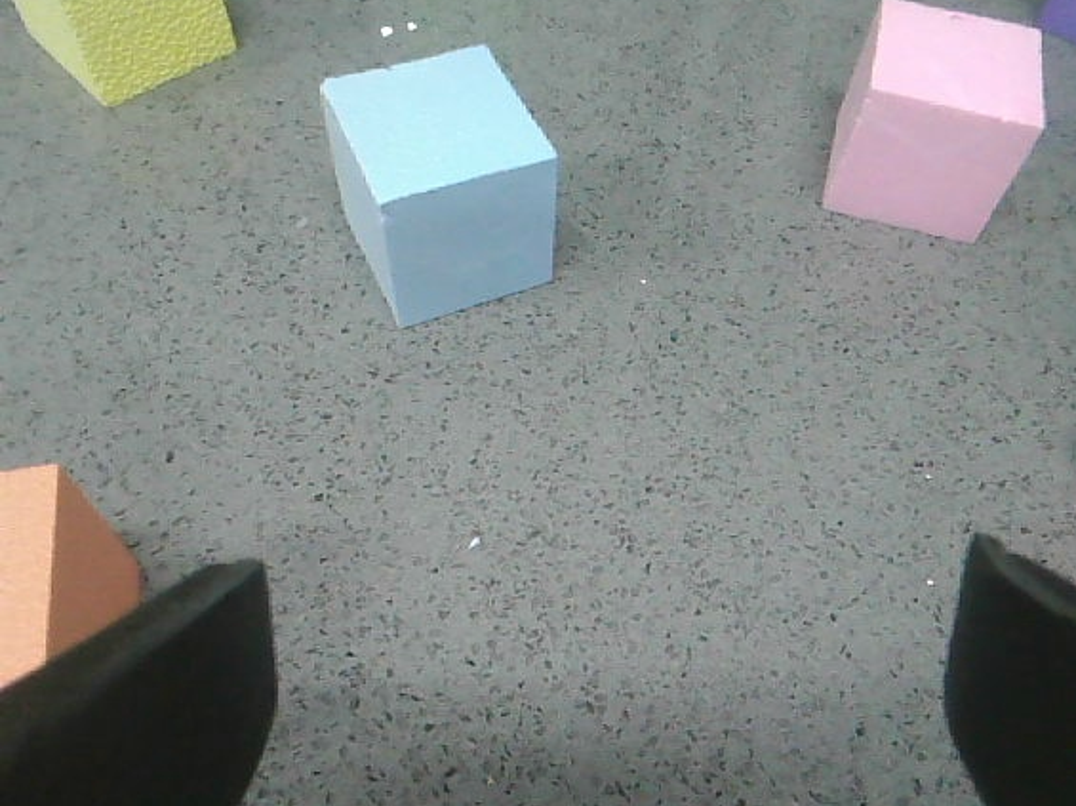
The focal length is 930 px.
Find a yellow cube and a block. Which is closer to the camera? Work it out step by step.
Yellow cube: pixel (124, 39), depth ≈ 36.1 cm
Block: pixel (446, 166), depth ≈ 28.9 cm
Depths: 28.9 < 36.1
Closer: block
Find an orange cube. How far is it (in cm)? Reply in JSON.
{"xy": [69, 576], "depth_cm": 21.7}
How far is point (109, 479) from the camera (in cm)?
28.6
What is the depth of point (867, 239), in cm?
37.2
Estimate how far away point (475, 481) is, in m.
0.297
